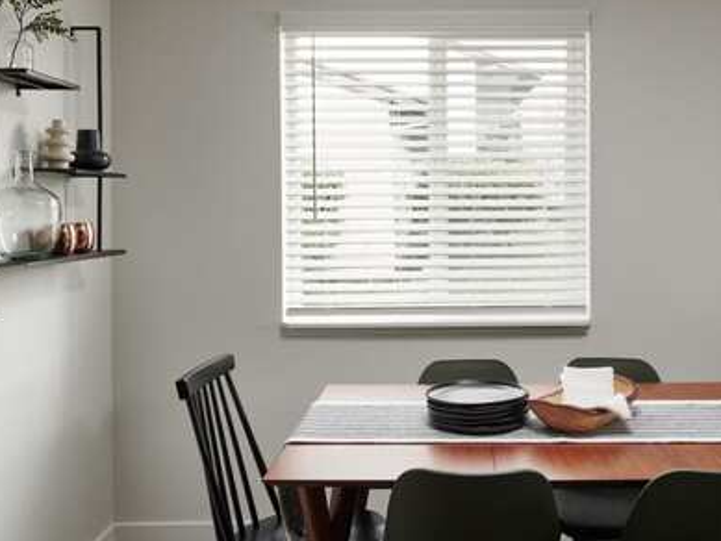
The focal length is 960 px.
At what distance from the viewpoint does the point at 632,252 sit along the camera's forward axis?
3797 millimetres

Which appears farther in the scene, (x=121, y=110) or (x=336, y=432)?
(x=121, y=110)

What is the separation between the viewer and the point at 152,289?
3.94 meters

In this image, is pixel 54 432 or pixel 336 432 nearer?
pixel 336 432

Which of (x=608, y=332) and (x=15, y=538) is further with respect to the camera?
(x=608, y=332)

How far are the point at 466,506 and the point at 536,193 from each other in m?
2.10

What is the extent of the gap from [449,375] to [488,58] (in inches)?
52.7

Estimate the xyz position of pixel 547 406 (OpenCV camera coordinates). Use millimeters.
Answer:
(510, 372, 2574)

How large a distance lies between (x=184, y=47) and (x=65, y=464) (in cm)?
166

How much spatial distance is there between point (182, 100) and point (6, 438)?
5.02ft

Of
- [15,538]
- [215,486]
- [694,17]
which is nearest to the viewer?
[215,486]

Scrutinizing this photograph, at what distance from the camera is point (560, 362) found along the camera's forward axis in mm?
3848

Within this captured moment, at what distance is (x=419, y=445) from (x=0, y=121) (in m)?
1.60

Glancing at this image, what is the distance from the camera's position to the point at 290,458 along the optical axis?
239 cm

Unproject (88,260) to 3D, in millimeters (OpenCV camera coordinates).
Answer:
(-953, -34, 3474)

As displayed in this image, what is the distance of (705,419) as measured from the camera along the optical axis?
2.69 meters

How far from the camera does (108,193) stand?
12.8 ft

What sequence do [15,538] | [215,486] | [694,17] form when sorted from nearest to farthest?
[215,486] < [15,538] < [694,17]

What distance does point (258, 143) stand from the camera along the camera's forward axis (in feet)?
12.8

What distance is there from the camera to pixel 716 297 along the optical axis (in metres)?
3.78

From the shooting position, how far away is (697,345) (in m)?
3.79

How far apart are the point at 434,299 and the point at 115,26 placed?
1654 mm

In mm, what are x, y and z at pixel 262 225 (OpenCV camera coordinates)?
(-391, -181, 3909)
